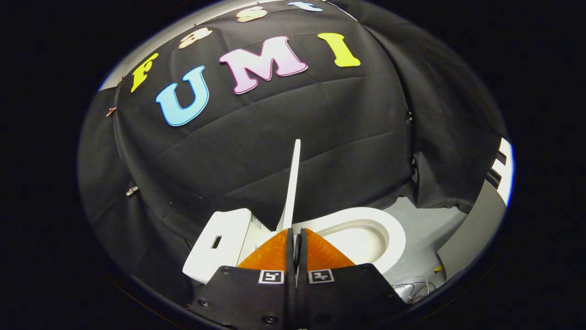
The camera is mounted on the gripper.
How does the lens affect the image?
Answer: Fisheye distortion with black corners
Say the depth of the spot at pixel (247, 140).
Answer: 0.654 metres
Depth of the spot at pixel (374, 143) from the viewer?
Answer: 0.764 metres
Now determine: the spot at pixel (327, 162) or the white tank seen at (219, 243), which is farther from the camera?
Answer: the spot at pixel (327, 162)
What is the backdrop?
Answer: The backdrop is a wrinkled black cloth.
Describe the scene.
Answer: A gripper with orange fingers and black-and-white square markers is in front of a white toilet with its lid raised. Behind it hangs a dark cloth with colourful letters spelling "Fast UMI".
